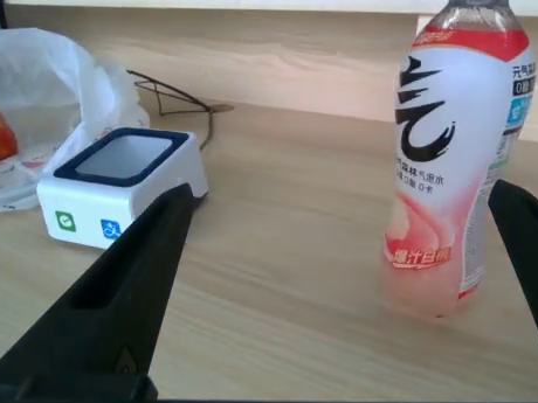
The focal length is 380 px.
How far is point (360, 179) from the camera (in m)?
0.429
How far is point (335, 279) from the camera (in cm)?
29.8
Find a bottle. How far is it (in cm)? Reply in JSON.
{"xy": [467, 77], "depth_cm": 17.1}
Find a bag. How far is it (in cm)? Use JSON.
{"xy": [49, 94], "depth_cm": 57.8}
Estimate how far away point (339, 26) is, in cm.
54.8
